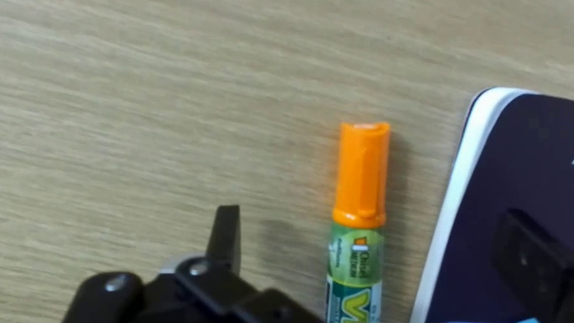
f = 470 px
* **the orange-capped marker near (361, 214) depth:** 16.4 cm
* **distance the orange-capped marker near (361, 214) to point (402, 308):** 6.0 cm
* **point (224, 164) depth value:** 16.9 cm
